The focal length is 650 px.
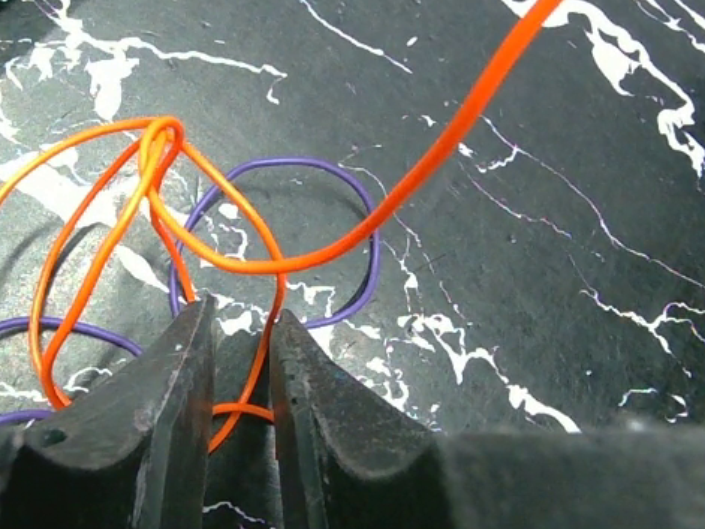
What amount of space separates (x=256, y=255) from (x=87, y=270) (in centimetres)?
4.1

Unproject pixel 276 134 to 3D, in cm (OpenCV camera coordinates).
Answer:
(-2.1, -3.5, 17.0)

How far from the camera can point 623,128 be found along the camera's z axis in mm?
218

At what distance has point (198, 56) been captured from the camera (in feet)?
0.548

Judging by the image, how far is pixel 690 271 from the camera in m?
0.213

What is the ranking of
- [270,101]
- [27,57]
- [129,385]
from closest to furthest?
[129,385]
[27,57]
[270,101]

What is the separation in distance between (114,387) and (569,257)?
0.143 m

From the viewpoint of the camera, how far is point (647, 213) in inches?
8.36

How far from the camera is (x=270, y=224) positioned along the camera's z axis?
16.4 centimetres

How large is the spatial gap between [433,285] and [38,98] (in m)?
0.112

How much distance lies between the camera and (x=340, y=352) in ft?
0.533

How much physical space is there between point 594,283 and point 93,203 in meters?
0.141

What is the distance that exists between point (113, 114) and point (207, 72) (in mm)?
28

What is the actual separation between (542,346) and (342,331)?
58 millimetres

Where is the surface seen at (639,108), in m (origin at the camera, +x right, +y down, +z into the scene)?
(0.091, -0.050, 0.223)

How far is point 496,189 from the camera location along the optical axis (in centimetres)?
19.3

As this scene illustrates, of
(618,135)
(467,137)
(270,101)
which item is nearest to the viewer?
(270,101)

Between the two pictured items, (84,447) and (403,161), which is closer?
(84,447)

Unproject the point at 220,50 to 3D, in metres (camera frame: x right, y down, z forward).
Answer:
(-0.036, -0.058, 0.170)

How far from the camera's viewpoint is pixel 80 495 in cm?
4.2

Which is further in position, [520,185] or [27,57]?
[520,185]

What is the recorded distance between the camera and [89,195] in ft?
0.472
